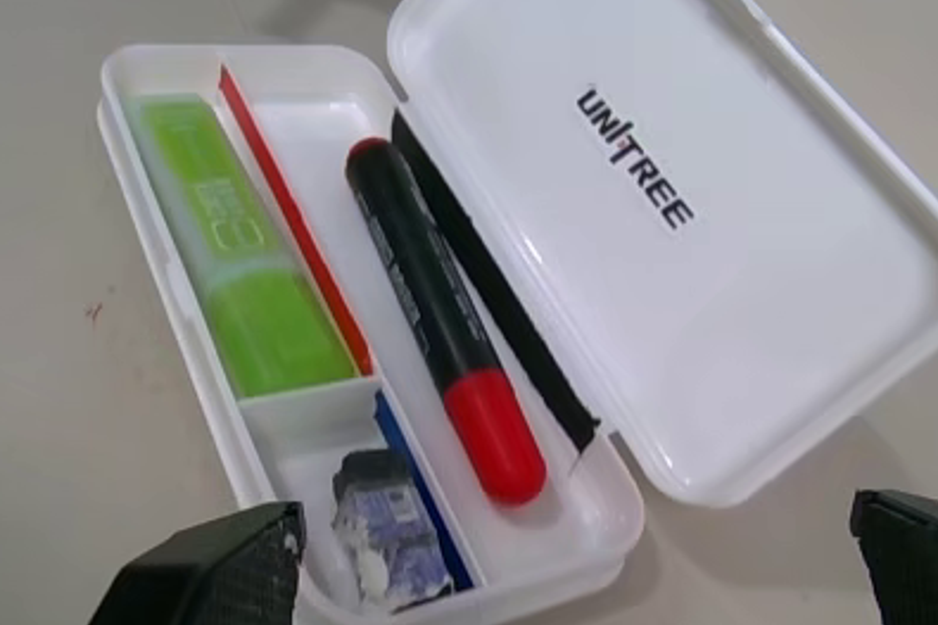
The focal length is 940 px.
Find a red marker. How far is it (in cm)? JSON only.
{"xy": [476, 388], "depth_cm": 24.3}
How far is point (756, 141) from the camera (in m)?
0.224
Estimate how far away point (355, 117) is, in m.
0.318
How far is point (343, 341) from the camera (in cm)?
24.4
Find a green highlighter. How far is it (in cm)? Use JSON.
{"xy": [274, 333], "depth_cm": 23.0}
